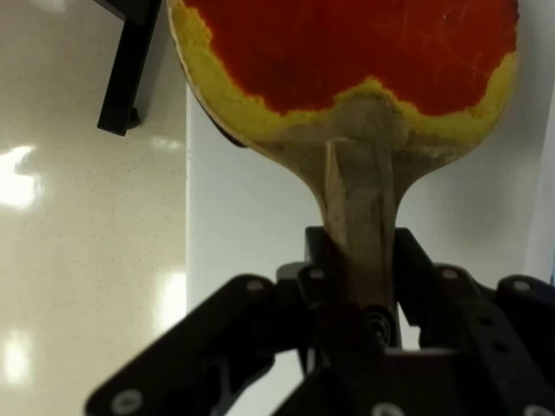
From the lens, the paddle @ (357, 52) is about 15.2 cm away.
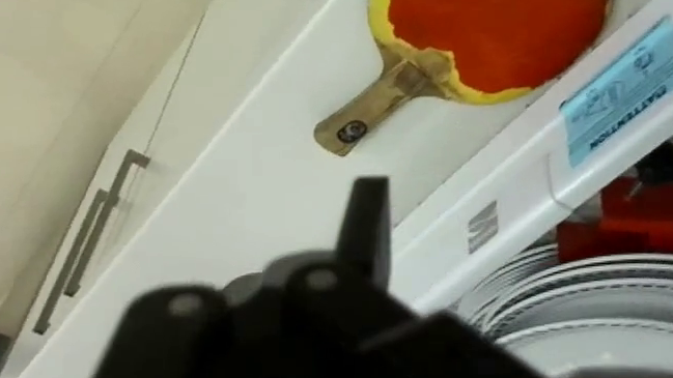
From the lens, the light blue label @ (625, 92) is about 47.0 cm away.
